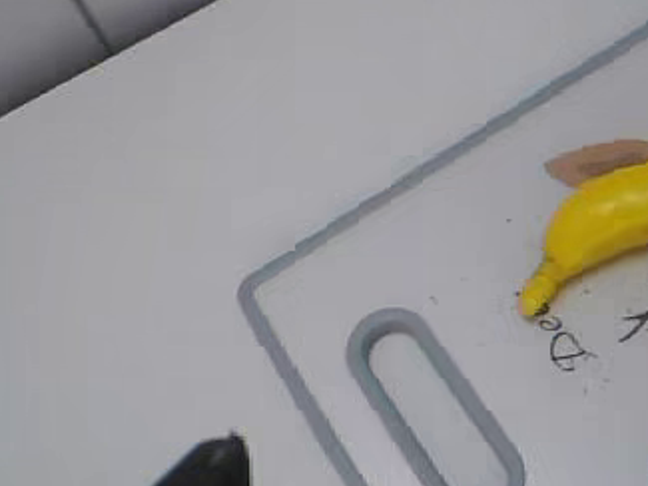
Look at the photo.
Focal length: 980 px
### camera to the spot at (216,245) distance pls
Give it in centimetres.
51.2 cm

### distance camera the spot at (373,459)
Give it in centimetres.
42.3 cm

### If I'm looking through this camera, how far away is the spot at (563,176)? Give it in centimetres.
46.8 cm

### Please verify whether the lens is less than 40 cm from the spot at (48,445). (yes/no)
No

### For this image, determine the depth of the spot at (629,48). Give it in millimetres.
497 mm

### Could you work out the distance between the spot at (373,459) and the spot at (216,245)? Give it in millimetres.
149 mm

